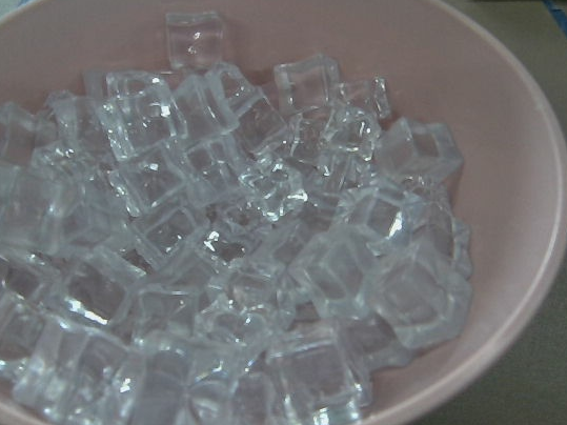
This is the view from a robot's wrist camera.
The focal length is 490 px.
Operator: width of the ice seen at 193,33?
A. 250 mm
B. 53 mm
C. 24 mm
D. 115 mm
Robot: C. 24 mm
